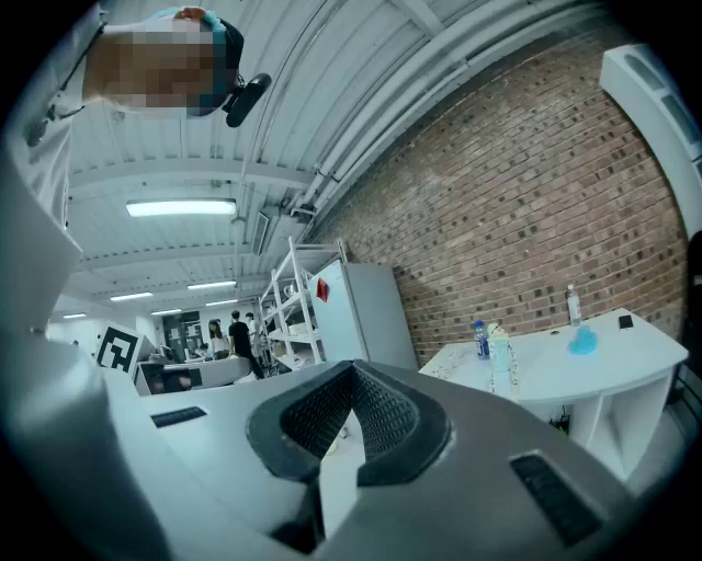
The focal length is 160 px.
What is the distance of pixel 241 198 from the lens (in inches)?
70.81

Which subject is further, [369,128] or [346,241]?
[346,241]

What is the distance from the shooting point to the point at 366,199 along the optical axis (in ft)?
5.23

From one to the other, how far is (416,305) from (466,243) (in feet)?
2.00

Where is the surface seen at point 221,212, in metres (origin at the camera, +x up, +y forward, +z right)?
(0.720, 1.418, -1.388)

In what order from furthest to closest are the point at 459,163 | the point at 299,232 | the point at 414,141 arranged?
the point at 299,232 → the point at 414,141 → the point at 459,163

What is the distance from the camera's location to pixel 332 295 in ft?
3.68

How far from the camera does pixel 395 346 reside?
1145 millimetres

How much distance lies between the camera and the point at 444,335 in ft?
3.67

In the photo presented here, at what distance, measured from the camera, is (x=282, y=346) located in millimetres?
2856

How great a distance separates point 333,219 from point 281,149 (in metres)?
1.03

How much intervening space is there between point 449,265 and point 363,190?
3.790 feet

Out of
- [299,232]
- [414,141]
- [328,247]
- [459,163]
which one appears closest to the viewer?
[459,163]

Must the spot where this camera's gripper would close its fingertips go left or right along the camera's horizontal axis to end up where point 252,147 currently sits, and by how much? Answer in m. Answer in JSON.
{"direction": "left", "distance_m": 0.967}

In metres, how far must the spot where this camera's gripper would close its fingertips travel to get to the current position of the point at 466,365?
0.93

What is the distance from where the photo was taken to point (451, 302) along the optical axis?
1.07 metres

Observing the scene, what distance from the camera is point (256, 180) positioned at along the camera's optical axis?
1.44m

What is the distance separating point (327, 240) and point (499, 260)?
1934 mm

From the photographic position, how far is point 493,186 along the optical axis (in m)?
0.76

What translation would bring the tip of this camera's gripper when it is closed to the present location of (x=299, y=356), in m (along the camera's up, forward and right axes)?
(-1.099, 2.189, -0.772)

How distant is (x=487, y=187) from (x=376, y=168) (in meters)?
1.03

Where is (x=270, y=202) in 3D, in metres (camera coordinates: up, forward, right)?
(1.103, 2.088, -1.157)

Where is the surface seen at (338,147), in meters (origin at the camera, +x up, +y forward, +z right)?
(1.134, 1.195, -0.117)

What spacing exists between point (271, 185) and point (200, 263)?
2569mm

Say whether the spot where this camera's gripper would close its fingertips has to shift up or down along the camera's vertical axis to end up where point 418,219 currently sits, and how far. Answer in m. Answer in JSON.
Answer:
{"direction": "up", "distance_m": 0.522}
